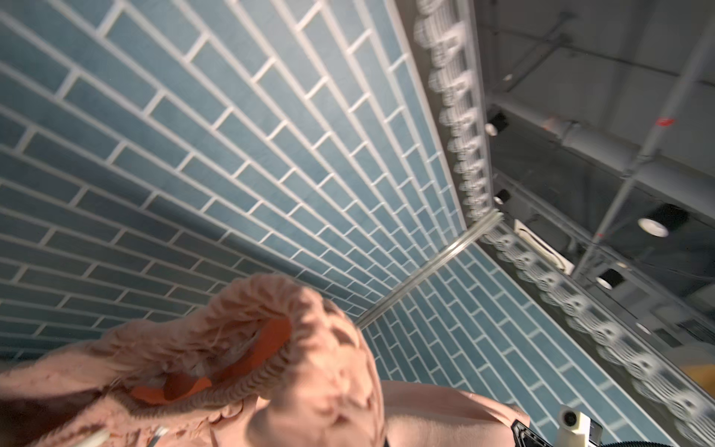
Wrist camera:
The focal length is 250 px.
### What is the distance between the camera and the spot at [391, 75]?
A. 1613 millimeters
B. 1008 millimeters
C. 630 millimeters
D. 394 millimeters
D.

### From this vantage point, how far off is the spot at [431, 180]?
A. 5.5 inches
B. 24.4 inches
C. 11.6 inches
B.

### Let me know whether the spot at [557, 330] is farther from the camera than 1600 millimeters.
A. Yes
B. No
B.

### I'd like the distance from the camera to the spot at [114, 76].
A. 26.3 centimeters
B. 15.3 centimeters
A.

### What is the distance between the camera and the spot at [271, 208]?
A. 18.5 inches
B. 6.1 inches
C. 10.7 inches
A.

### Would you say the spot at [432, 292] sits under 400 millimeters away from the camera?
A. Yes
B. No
B.

